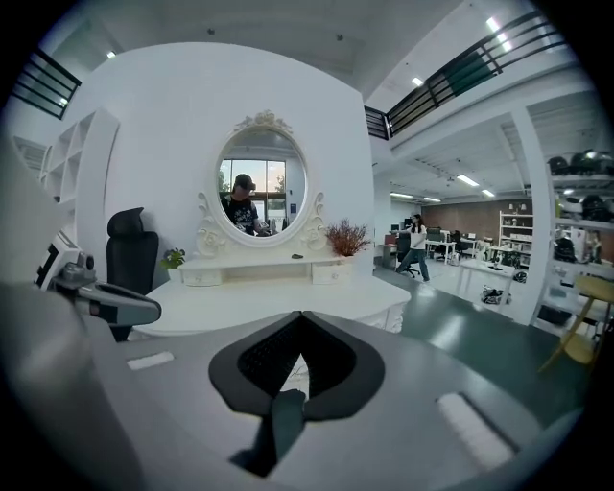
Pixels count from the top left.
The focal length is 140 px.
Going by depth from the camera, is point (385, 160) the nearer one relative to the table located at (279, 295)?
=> no
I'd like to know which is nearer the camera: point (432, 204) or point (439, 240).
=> point (439, 240)
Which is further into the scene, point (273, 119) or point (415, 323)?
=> point (415, 323)
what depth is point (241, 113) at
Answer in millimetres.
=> approximately 582 mm
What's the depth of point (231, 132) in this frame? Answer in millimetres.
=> approximately 566 mm
